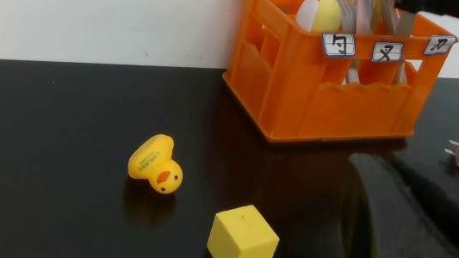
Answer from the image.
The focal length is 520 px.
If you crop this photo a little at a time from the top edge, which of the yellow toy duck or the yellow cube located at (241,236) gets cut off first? The yellow toy duck
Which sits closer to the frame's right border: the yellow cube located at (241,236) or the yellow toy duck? The yellow cube
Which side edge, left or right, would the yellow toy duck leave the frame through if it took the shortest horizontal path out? Left
